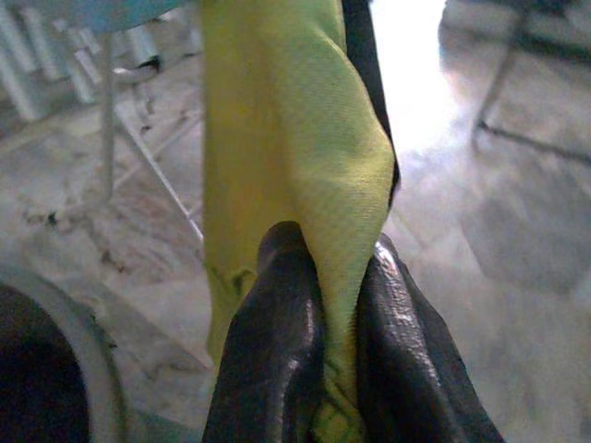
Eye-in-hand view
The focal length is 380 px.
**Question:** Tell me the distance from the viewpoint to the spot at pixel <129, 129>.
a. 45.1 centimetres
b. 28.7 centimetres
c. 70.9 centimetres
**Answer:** c

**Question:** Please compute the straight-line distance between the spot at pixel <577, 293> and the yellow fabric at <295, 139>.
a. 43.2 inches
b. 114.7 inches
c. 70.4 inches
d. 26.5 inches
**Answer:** a

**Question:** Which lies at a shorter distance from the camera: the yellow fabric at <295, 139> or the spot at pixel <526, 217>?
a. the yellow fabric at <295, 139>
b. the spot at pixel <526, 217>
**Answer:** a

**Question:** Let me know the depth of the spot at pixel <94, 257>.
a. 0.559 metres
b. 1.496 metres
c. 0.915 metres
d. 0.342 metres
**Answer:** c

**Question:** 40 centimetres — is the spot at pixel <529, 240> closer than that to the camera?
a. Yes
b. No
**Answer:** b

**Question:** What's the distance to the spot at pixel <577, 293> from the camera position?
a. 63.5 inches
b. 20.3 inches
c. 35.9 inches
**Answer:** c

